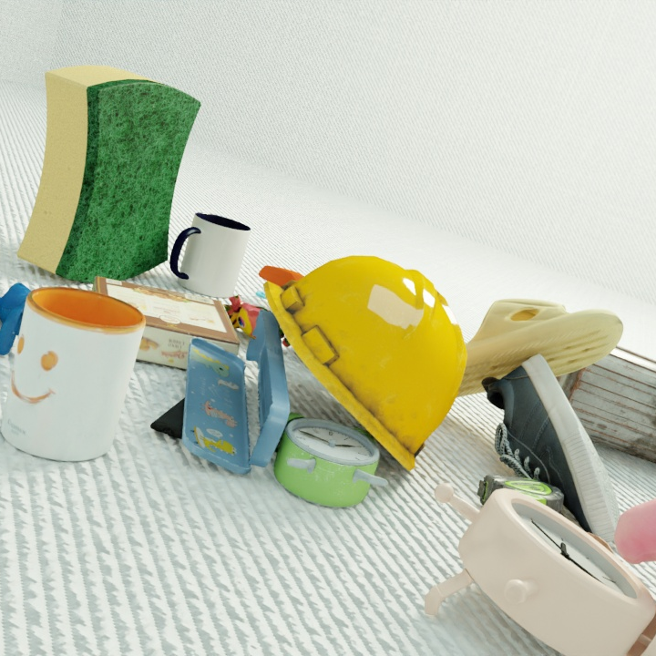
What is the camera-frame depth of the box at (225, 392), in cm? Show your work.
Edges: (261, 311), (248, 472)
True size across the line of sight ≈ 14.1 cm
Apparent size = √((261 − 248)² + (472 − 311)²) = 162 px
Focal length ≈ 840 px
Depth = focal length × true size / apparent size = 840 × 14.1 / 162 = 73.1 cm
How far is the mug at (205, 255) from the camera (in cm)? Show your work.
Edges: (218, 215), (197, 293)
True size across the line of sight ≈ 10.9 cm
Apparent size = √((218 − 197)² + (293 − 215)²) = 81 px
Depth = focal length × true size / apparent size = 840 × 10.9 / 81 = 113.0 cm
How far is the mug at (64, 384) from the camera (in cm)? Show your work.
Edges: (91, 291), (48, 459)
True size across the line of sight ≈ 12.7 cm
Apparent size = √((91 − 48)² + (459 − 291)²) = 173 px
Depth = focal length × true size / apparent size = 840 × 12.7 / 173 = 61.7 cm
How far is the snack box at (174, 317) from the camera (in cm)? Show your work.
Edges: (93, 290), (228, 316)
True size across the line of sight ≈ 14.4 cm
Apparent size = √((228 − 93)² + (316 − 290)²) = 137 px
Depth = focal length × true size / apparent size = 840 × 14.4 / 137 = 88.3 cm
